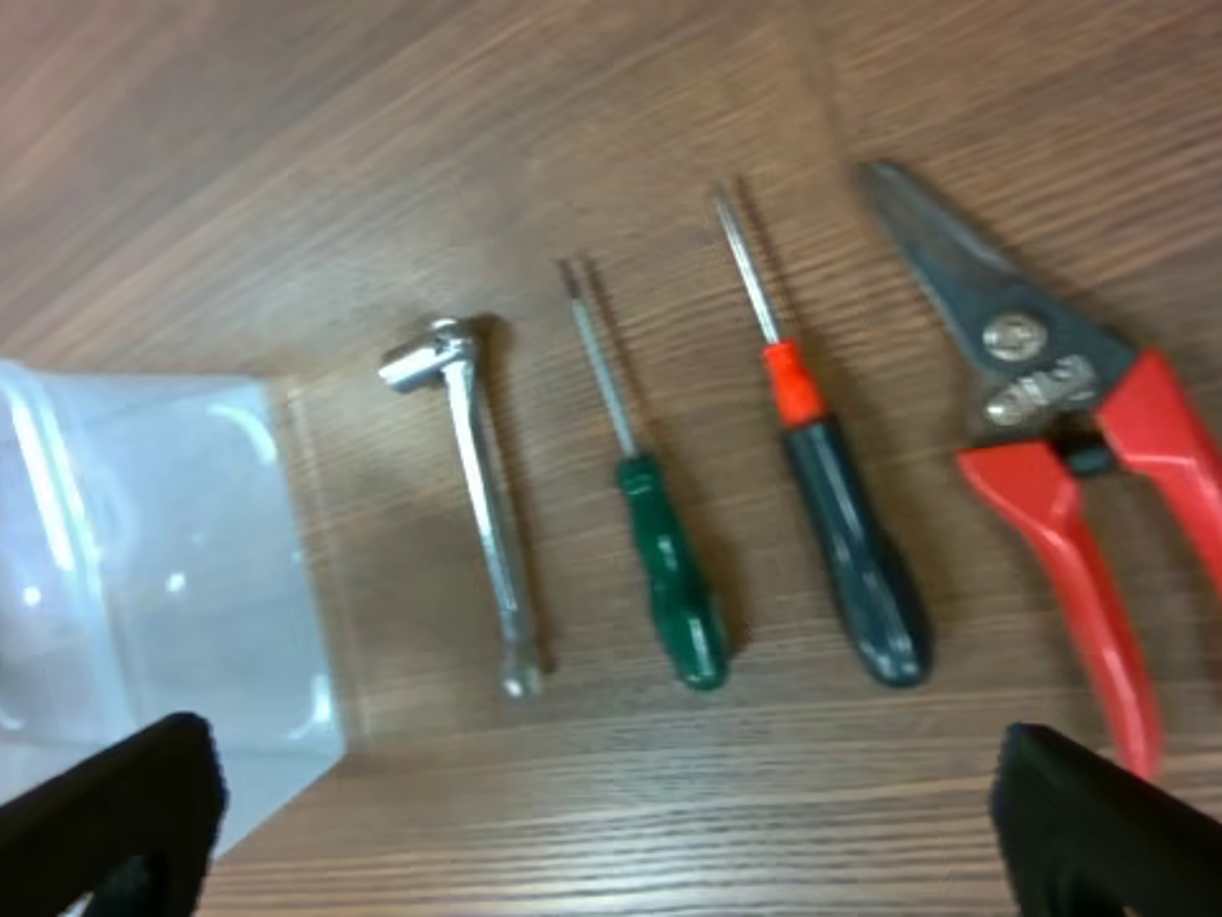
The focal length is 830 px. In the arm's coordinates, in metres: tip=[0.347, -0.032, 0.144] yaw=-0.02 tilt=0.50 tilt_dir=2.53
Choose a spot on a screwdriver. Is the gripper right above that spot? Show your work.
Screwdriver: pixel (877, 589)
Spot straight below the gripper: (824, 511)
Offset right in the picture ≈ 0.015 m
Offset up in the picture ≈ -0.020 m
Picture right, in the arm's axes = (cos(yaw), sin(yaw)) = (cos(-0.02), sin(-0.02)) = (1.000, -0.020)
Picture up, in the arm's axes = (-sin(yaw), cos(yaw)) = (0.020, 1.000)
Move = offset right × picture right + offset up × picture up = 0.015 × (1.000, -0.020) + (-0.020) × (0.020, 1.000) = (0.015, -0.020) m
Goal = tip + move = (0.347, -0.032) + (0.015, -0.020) = (0.362, -0.052) m
Distance to move = √(0.015² + (-0.020)²) = 0.025 m
Lined up (within 0.02 m)? 0.025 ≥ 0.02, so no
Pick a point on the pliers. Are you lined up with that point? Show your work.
Pliers: pixel (1085, 411)
Spot straight below the gripper: (824, 511)
Offset right in the picture ≈ 0.060 m
Offset up in the picture ≈ 0.029 m
Picture right, in the arm's axes = (cos(yaw), sin(yaw)) = (cos(-0.02), sin(-0.02)) = (1.000, -0.020)
Picture up, in the arm's axes = (-sin(yaw), cos(yaw)) = (0.020, 1.000)
Move = offset right × picture right + offset up × picture up = 0.060 × (1.000, -0.020) + 0.029 × (0.020, 1.000) = (0.061, 0.028) m
Goal = tip + move = (0.347, -0.032) + (0.061, 0.028) = (0.408, -0.004) m
Distance to move = √(0.061² + 0.028²) = 0.067 m
Lined up (within 0.02 m)? 0.067 ≥ 0.02, so no
